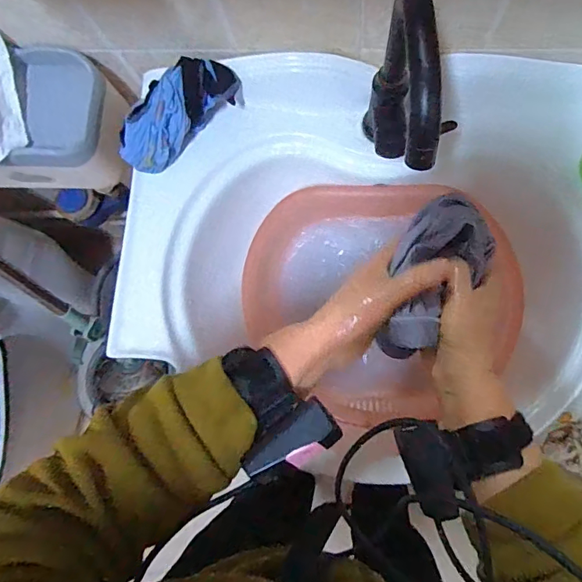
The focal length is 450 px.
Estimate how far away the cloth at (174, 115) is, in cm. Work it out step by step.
Opposite edges: (122, 159), (229, 67)
Real size ≈ 17.4 cm
Size in pixels = √((229 - 122)² + (159 - 67)²) = 141 px
Distance from the camera = focal length × real size / size in pixels = 450 × 17.4 / 141 = 55.5 cm
